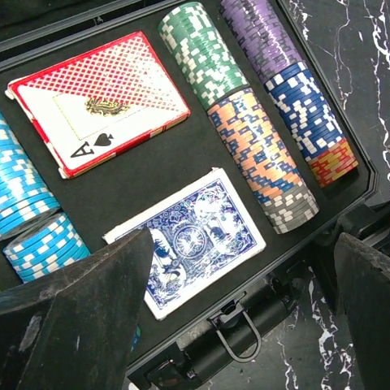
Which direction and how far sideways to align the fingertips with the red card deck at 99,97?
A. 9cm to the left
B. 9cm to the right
A.
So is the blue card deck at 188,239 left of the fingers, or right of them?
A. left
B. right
A.
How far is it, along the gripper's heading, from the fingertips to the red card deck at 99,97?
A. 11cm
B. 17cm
A.
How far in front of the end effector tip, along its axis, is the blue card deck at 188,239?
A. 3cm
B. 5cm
B.
